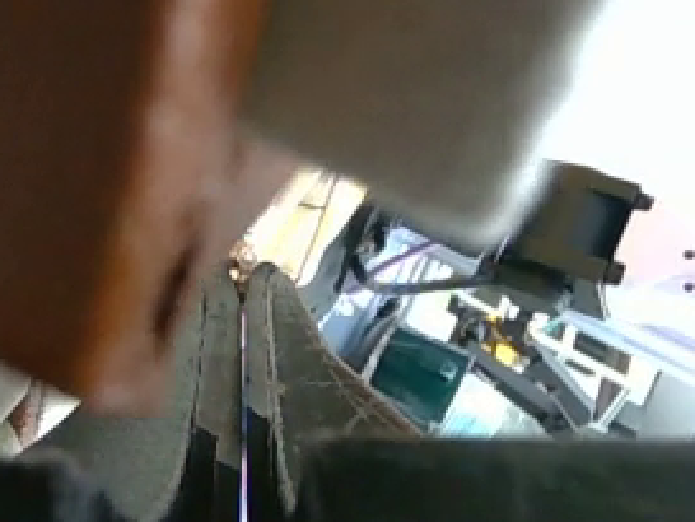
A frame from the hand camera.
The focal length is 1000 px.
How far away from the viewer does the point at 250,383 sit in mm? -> 97 mm or so.
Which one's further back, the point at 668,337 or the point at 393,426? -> My answer is the point at 668,337.
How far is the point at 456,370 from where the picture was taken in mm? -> 1054 mm.
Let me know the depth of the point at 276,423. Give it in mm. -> Depth: 86 mm.
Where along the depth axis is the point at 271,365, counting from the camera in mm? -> 100 mm.
